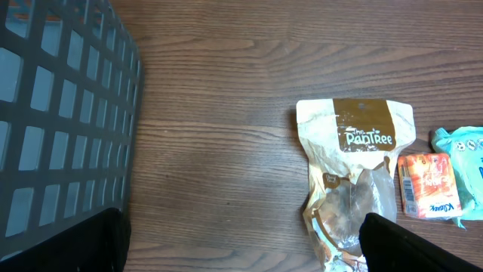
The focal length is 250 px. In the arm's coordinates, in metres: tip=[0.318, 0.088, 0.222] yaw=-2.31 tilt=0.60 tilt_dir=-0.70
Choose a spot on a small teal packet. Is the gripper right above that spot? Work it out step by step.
Small teal packet: at (460, 143)
Spot straight below the gripper: (246, 187)
Offset right in the image ≈ 0.262 m
Offset up in the image ≈ 0.055 m
Image right, in the arm's axes = (cos(yaw), sin(yaw)) = (cos(-2.31), sin(-2.31)) = (-0.674, -0.739)
Image up, in the arm's axes = (-sin(yaw), cos(yaw)) = (0.739, -0.674)
Move = offset right × image right + offset up × image up = 0.262 × (-0.674, -0.739) + 0.055 × (0.739, -0.674) = (-0.136, -0.231) m
New position = tip + move = (0.318, 0.088) + (-0.136, -0.231) = (0.182, -0.143) m
Distance to move = √((-0.136)² + (-0.231)²) = 0.268 m
Lined up (within 0.02 m)? 0.268 ≥ 0.02, so no
